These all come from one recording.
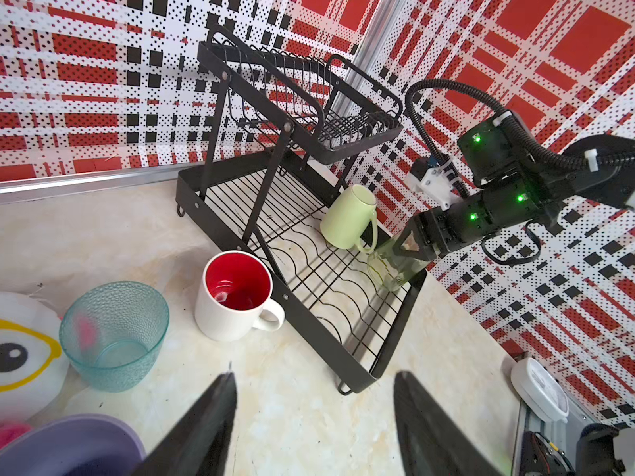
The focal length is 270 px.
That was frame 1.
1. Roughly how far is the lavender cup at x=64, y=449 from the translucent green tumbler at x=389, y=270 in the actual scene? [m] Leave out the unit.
0.464
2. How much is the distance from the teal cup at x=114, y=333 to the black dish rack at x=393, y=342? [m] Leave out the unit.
0.359
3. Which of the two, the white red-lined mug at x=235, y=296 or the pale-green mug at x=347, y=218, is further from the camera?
pale-green mug
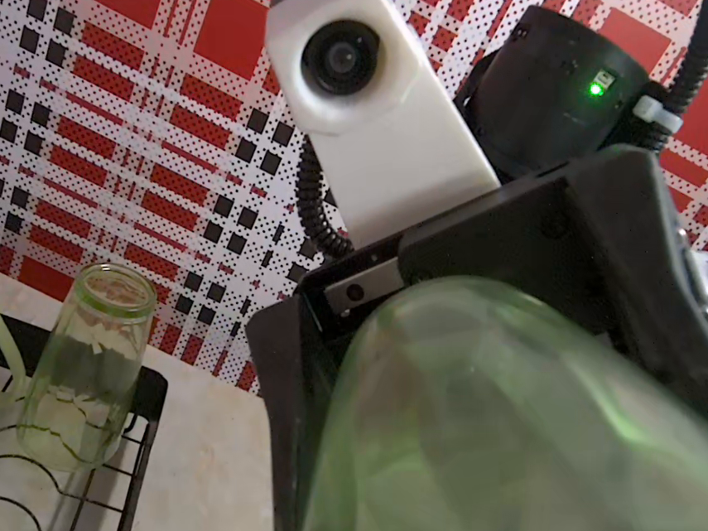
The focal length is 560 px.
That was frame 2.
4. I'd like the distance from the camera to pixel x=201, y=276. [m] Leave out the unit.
0.674
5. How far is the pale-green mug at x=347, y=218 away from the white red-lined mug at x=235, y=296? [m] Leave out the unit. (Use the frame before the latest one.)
0.239
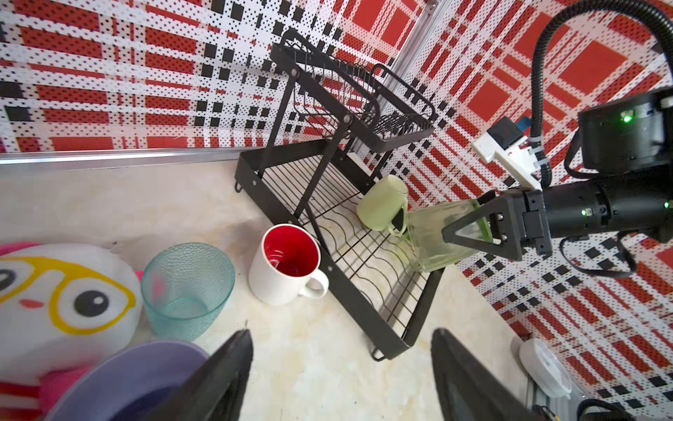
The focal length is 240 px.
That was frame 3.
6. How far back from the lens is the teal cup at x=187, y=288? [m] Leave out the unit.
0.287
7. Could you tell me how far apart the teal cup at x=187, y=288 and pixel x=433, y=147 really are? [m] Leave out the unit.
0.684
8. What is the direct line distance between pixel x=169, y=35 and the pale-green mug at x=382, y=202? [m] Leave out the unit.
0.444
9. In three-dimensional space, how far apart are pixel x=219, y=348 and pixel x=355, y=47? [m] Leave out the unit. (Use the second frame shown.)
0.611
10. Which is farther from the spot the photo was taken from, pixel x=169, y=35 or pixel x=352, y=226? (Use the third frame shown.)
pixel x=352, y=226
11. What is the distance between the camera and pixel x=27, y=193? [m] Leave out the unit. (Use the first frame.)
0.360
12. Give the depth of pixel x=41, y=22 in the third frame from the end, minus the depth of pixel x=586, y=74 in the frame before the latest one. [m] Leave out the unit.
0.079
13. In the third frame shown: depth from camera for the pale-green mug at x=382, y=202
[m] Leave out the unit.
0.504
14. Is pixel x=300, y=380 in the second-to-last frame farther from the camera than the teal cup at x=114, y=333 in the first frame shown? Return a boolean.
False
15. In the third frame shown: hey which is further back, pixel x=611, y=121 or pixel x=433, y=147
pixel x=433, y=147
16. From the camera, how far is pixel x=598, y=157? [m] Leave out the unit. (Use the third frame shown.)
0.240
